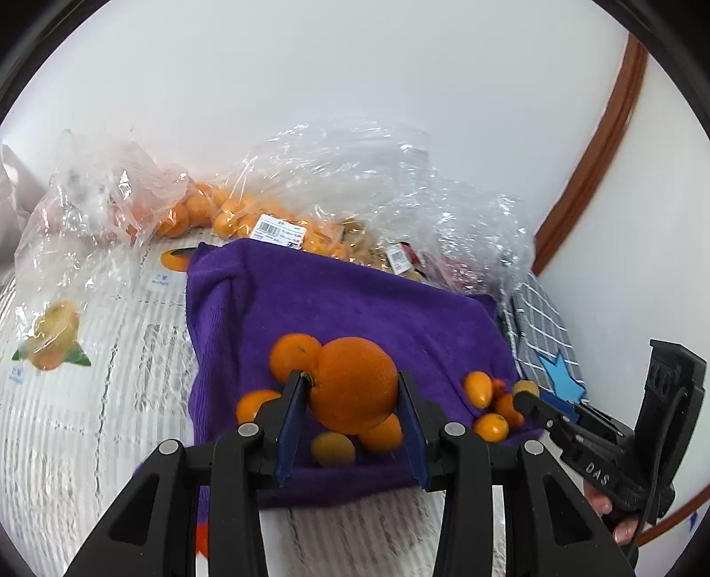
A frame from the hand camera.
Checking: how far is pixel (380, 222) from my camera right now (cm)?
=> 35.9 cm.
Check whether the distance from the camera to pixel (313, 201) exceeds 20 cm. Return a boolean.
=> True
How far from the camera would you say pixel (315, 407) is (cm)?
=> 10.9 cm.
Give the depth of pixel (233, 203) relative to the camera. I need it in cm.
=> 28.2 cm.
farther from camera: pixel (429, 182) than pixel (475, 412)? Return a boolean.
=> True
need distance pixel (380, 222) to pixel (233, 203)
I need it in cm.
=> 19.3 cm.
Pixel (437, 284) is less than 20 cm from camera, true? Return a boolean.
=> False
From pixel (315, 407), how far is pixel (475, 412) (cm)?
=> 20.5 cm.
